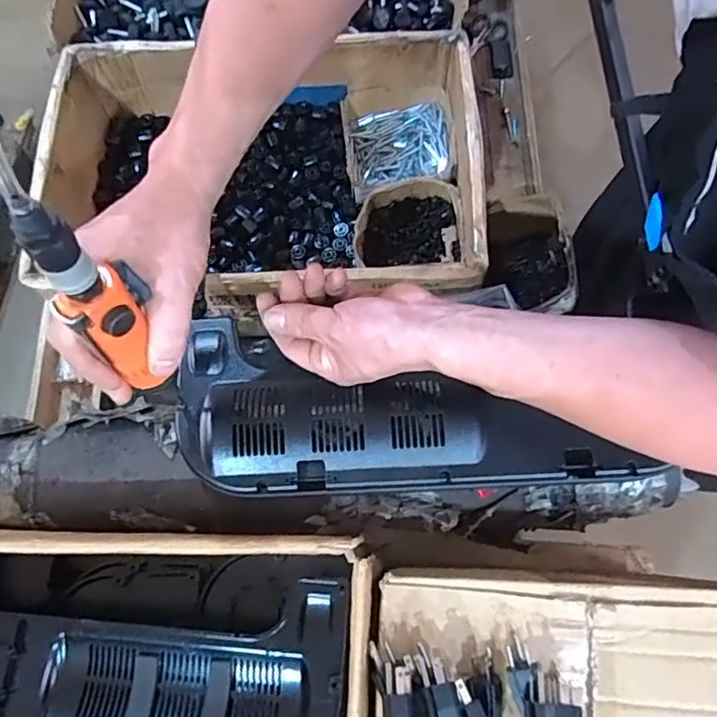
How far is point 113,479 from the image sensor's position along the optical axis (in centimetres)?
54.9

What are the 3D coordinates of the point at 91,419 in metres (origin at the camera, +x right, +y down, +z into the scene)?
(-0.274, 0.062, 0.585)

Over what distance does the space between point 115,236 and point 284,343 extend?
0.165m

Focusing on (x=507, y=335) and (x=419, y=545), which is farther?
(x=419, y=545)

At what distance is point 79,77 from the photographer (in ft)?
2.445

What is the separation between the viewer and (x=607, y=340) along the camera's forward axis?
1.328 feet

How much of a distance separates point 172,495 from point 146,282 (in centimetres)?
26.4

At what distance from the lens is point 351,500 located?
1.781 ft

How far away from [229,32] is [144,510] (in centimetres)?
42.0

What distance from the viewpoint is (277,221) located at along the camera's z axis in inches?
31.92

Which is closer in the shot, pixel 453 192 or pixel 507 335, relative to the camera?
pixel 507 335

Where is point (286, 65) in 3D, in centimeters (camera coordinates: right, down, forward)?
(-4.9, -19.8, 38.6)

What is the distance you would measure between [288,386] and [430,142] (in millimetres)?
469

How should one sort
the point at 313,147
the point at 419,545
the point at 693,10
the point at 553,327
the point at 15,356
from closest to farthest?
the point at 693,10
the point at 553,327
the point at 419,545
the point at 313,147
the point at 15,356

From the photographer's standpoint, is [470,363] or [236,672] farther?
[236,672]

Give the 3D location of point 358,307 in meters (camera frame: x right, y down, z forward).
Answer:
(0.000, -0.039, 0.438)

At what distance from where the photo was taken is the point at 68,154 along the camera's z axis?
73.3 cm

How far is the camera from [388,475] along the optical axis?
49.8cm

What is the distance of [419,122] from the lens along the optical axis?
32.44 inches

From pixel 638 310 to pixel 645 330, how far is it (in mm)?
150

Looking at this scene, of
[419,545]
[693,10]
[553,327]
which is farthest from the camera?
[419,545]

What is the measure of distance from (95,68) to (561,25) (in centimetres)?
127.1

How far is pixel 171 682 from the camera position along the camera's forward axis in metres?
0.531
